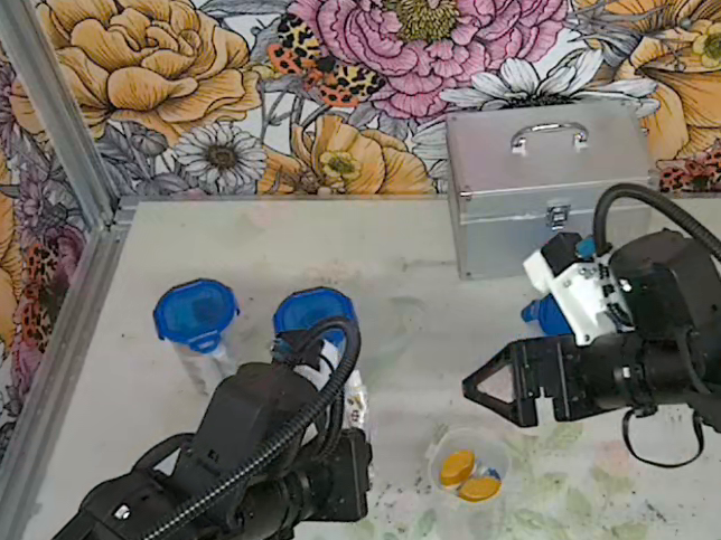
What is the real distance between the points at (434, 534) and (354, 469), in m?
0.312
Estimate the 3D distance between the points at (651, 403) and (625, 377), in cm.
2.8
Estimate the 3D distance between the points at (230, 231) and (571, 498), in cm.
60.8
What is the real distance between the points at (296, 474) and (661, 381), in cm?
27.1
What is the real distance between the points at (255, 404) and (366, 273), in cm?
63.5
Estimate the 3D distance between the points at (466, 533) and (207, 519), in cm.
40.7
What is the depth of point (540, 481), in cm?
95.7
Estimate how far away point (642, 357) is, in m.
0.637
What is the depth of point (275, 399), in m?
0.536
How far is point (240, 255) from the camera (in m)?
1.178
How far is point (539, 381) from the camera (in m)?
0.646
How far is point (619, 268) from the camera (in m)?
0.591
